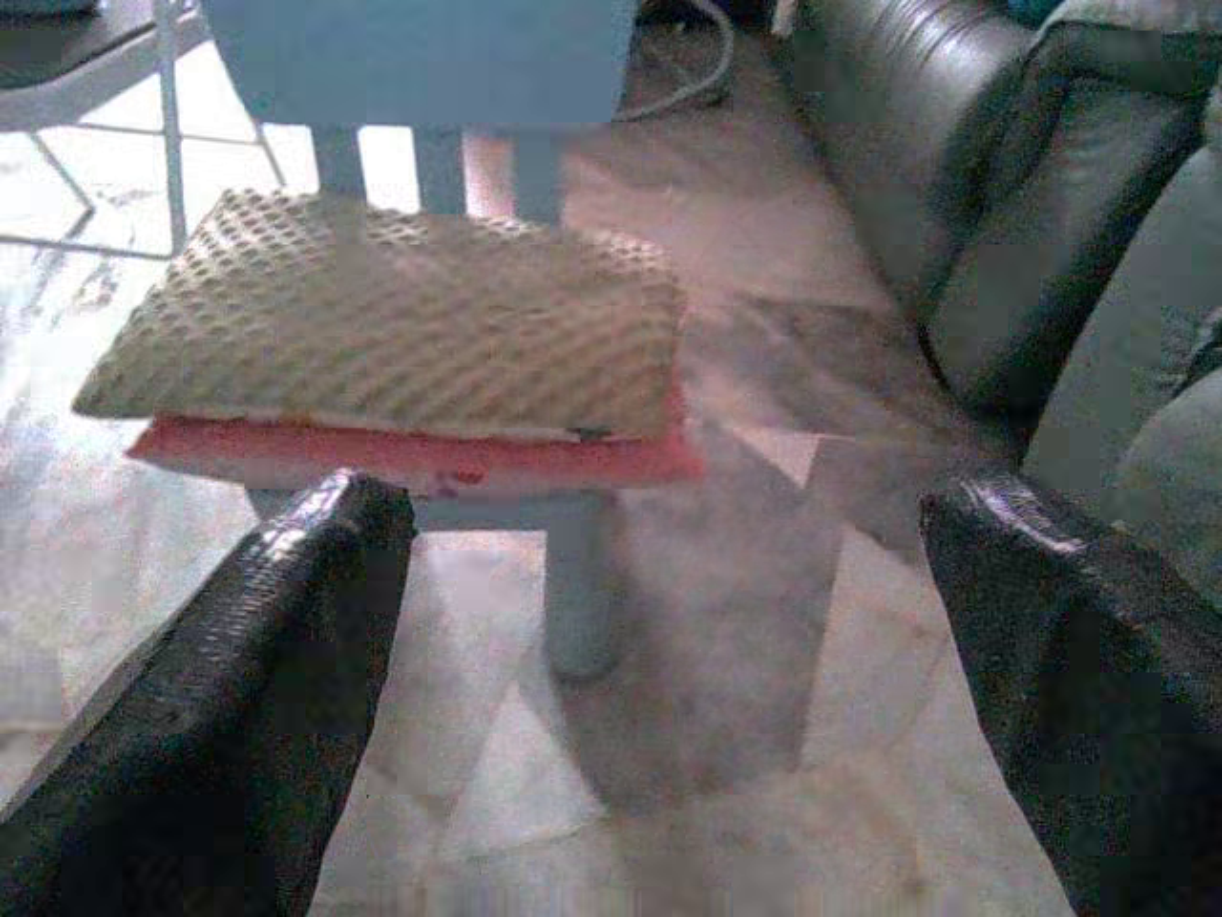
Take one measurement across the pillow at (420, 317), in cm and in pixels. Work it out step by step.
Actual size ≈ 39.3 cm
Edges: (144, 302), (675, 332)
Size in pixels = √((675 − 144)² + (332 − 302)²) = 532 px
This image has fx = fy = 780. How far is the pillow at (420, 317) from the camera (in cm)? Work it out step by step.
Depth = focal length × actual size ÷ size in pixels = 780 × 39.3 ÷ 532 = 57.6 cm
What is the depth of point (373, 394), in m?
0.523
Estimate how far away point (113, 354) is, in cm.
54.4
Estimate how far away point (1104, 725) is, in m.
0.068
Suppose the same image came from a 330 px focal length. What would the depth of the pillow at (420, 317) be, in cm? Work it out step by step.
Depth = focal length × actual size ÷ size in pixels = 330 × 39.3 ÷ 532 = 24.4 cm
